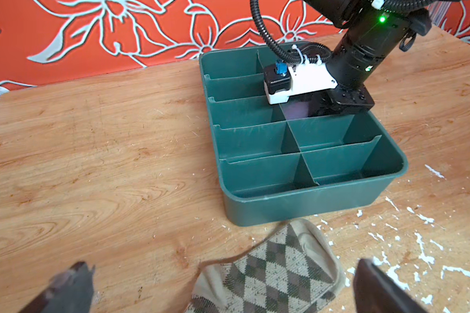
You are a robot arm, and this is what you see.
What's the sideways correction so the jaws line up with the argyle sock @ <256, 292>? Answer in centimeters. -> 4.6 centimeters right, approximately.
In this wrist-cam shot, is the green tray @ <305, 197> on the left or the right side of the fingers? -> My answer: right.
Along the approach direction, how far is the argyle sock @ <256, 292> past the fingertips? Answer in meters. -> That'd be 0.129 meters.
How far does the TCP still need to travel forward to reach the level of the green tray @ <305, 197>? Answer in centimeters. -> Approx. 18.7 centimeters.
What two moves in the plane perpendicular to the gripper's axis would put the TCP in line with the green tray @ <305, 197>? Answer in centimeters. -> Move 10.9 centimeters right and 13.2 centimeters down.
